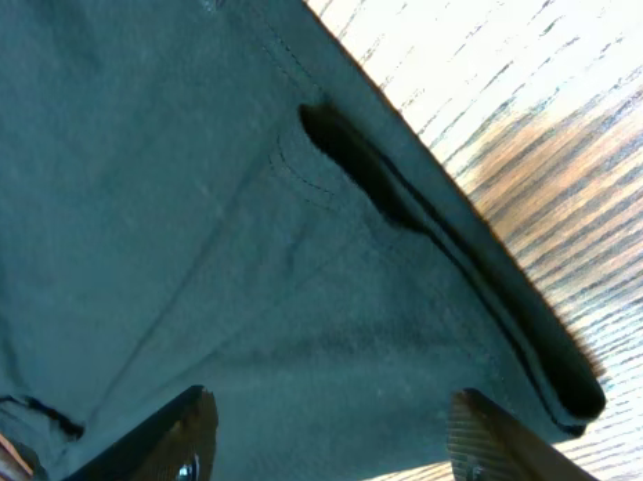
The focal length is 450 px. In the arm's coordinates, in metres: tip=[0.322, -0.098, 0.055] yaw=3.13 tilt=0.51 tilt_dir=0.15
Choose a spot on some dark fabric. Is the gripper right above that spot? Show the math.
Dark fabric: at (148, 253)
Where the gripper would land: (426, 274)
Offset right in the picture ≈ -0.136 m
Offset up in the picture ≈ -0.031 m, ignoring height (the point only appears above the landing spot because of the viewpoint)
Picture right, in the arm's axes = (cos(yaw), sin(yaw)) = (cos(3.13), sin(3.13)) = (-1.000, 0.012)
Picture up, in the arm's axes = (-sin(yaw), cos(yaw)) = (-0.012, -1.000)
Move = offset right * picture right + offset up * picture up = -0.136 * (-1.000, 0.012) + (-0.031) * (-0.012, -1.000) = (0.136, 0.029) m
New position = tip + move = (0.322, -0.098) + (0.136, 0.029) = (0.458, -0.069) m
Distance to move = sqrt(0.136^2 + 0.029^2) = 0.139 m
Lined up (within 0.02 m)? 0.139 >= 0.02, so no
